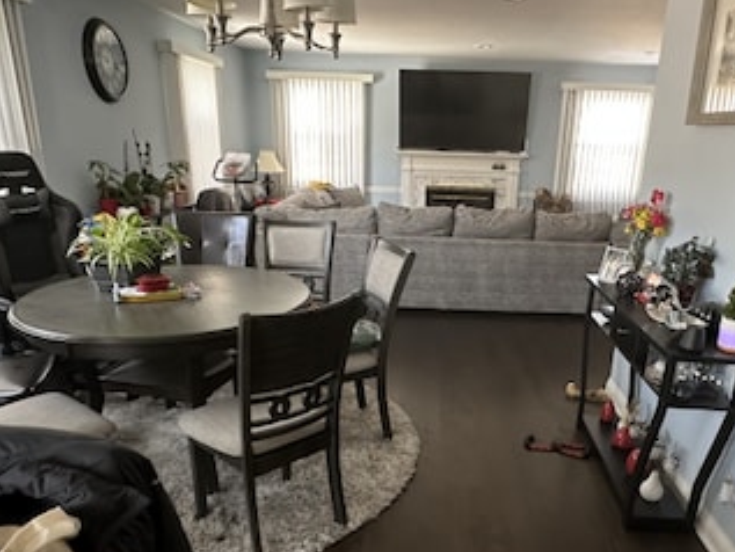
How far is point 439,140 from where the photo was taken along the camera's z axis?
773 cm

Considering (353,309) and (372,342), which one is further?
(372,342)

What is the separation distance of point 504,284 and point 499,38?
2.70m

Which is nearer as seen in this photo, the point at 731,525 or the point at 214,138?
the point at 731,525

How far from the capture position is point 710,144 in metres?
2.26

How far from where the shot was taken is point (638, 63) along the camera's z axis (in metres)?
7.38

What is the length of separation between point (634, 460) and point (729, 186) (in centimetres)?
113

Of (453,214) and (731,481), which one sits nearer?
(731,481)

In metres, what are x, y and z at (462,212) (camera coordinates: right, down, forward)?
(0.79, -0.47, 4.71)

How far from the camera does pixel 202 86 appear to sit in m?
6.61

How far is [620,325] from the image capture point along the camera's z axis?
236cm

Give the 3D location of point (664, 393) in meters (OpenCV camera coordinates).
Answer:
(1.00, 0.40, 1.85)

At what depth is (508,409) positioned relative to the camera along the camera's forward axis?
3161mm

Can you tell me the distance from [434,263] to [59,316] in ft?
9.65

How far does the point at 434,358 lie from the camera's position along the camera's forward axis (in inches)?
153

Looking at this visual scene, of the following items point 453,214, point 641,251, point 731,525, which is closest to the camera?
point 731,525

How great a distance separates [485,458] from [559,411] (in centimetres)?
70

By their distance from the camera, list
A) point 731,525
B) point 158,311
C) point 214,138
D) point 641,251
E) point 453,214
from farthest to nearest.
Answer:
1. point 214,138
2. point 453,214
3. point 641,251
4. point 158,311
5. point 731,525

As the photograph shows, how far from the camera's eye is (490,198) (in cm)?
793

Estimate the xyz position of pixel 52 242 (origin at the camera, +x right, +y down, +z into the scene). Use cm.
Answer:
(-156, -14, 327)

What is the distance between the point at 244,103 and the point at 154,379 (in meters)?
6.30

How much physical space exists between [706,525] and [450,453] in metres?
1.11

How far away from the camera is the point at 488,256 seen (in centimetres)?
463
